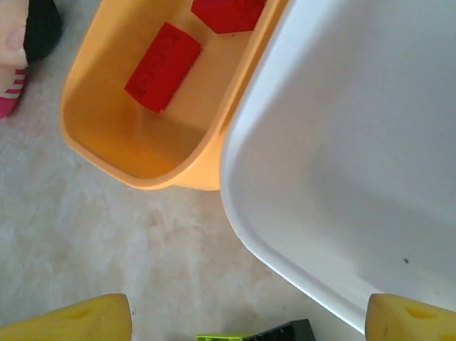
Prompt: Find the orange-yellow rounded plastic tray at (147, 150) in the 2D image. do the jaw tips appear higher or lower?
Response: In the 2D image, the jaw tips appear lower than the orange-yellow rounded plastic tray at (147, 150).

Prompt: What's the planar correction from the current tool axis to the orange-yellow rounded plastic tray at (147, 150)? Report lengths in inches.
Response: To line the gripper up with the orange-yellow rounded plastic tray at (147, 150) in its own frame, it should move 3 in to the left and 2 in down.

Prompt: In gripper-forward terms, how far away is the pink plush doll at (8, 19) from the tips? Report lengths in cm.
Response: Along the gripper's pointing direction, the pink plush doll at (8, 19) lies ahead of the fingertips by 35 cm.

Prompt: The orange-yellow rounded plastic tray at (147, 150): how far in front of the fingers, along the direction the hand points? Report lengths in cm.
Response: To be level with the orange-yellow rounded plastic tray at (147, 150), the gripper must still advance 21 cm.

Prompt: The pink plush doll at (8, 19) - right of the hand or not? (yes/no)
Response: No

